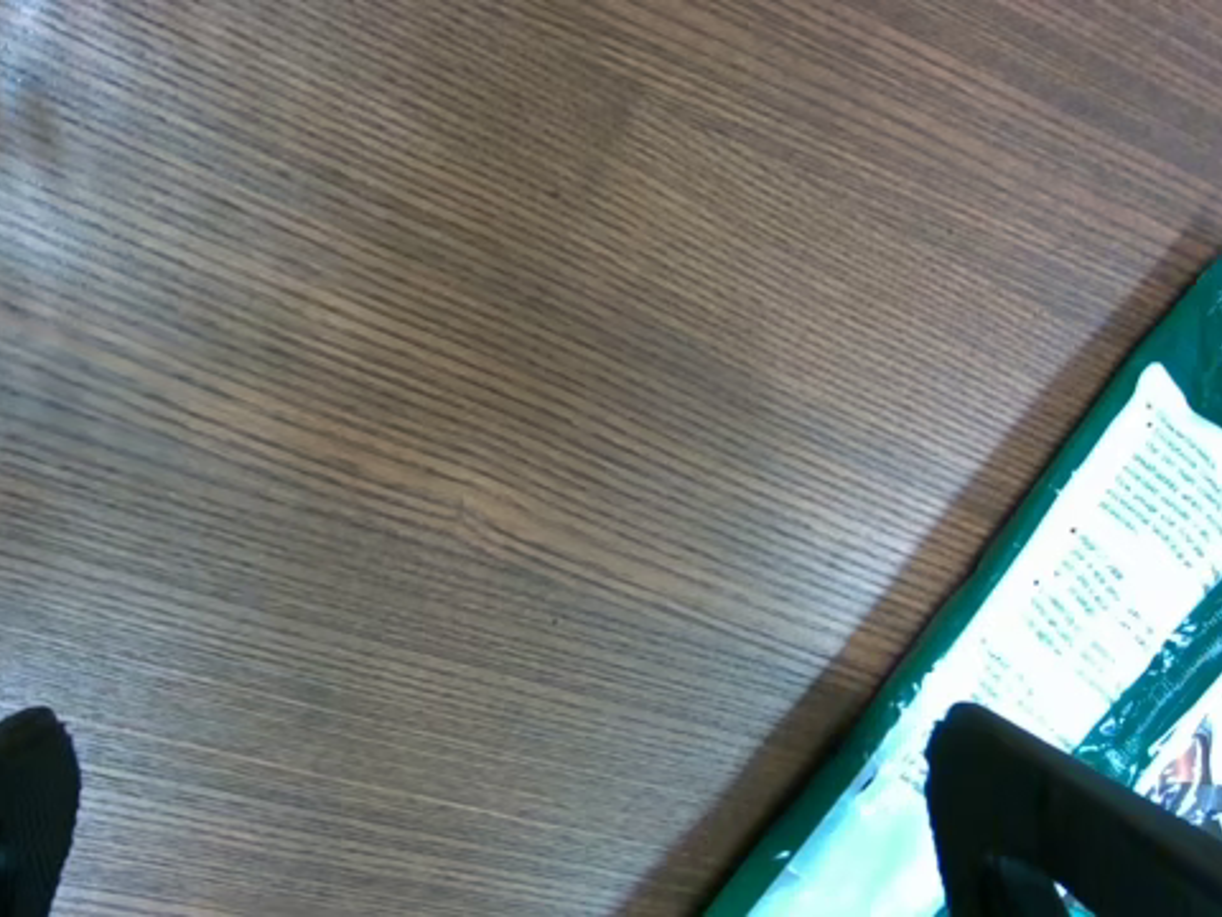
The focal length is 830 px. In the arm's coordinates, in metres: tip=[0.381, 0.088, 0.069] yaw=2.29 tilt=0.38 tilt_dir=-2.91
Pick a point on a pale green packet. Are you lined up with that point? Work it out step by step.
Pale green packet: at (1151, 551)
Going straight down, the gripper lands at: (432, 572)
Offset right in the picture ≈ 0.179 m
Offset up in the picture ≈ -0.001 m
Picture right, in the arm's axes = (cos(yaw), sin(yaw)) = (cos(2.29), sin(2.29)) = (-0.659, 0.752)
Picture up, in the arm's axes = (-sin(yaw), cos(yaw)) = (-0.752, -0.659)
Move = offset right * picture right + offset up * picture up = 0.179 * (-0.659, 0.752) + (-0.001) * (-0.752, -0.659) = (-0.117, 0.135) m
Target = tip + move = (0.381, 0.088) + (-0.117, 0.135) = (0.264, 0.223) m
Distance to move = sqrt((-0.117)^2 + 0.135^2) = 0.179 m
Lined up (within 0.02 m)? 0.179 >= 0.02, so no
